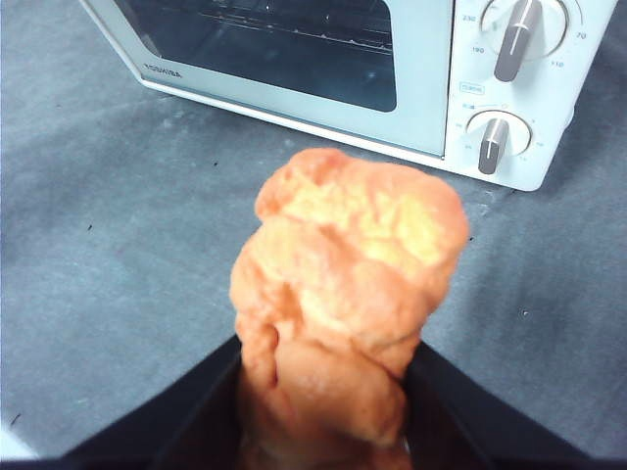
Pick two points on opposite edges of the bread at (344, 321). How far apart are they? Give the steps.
Physical size ≈ 4.3 cm
Edges: (231, 293), (420, 340)
Apparent size = √((420 - 231)² + (340 - 293)²) = 195 px
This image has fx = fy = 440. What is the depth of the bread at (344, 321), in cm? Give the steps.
Depth = focal length × physical size / apparent size = 440 × 4.3 / 195 = 9.7 cm
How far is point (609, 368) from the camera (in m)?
0.264
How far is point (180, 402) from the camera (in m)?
0.082
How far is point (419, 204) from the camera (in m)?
0.094
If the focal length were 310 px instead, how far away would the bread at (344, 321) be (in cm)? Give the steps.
Depth = focal length × physical size / apparent size = 310 × 4.3 / 195 = 6.8 cm
